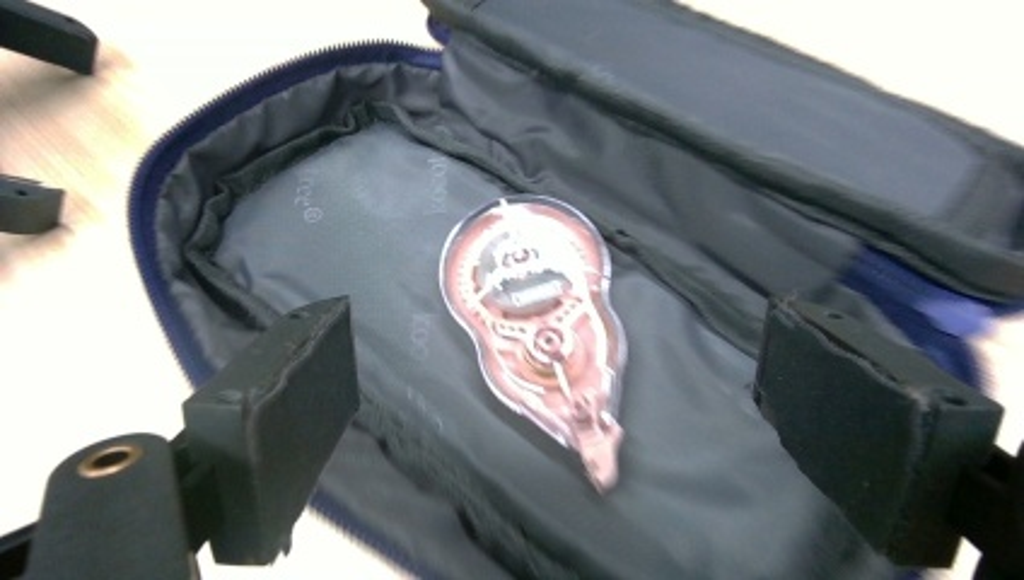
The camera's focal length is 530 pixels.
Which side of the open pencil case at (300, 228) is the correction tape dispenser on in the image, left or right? Right
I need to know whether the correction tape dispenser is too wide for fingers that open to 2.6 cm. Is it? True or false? True
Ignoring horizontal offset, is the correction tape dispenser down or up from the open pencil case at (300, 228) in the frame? Down
